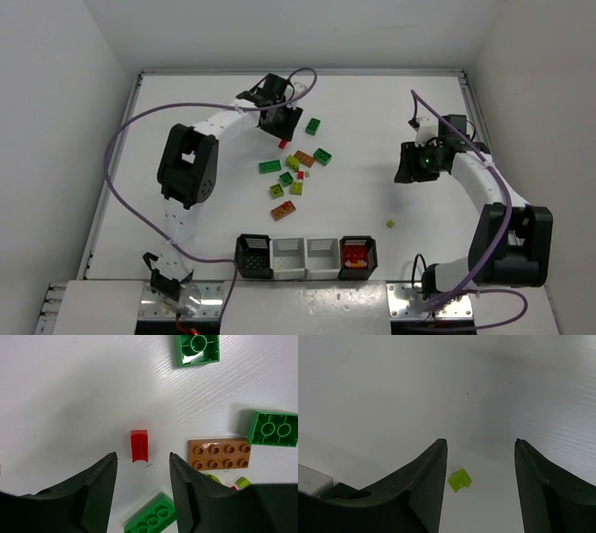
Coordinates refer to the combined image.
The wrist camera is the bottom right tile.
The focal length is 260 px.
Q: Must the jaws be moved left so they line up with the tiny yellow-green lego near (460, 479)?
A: yep
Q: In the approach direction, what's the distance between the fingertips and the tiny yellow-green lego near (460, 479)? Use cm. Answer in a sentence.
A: For the fingertips to be even with the tiny yellow-green lego near (460, 479), the arm must advance 3 centimeters.
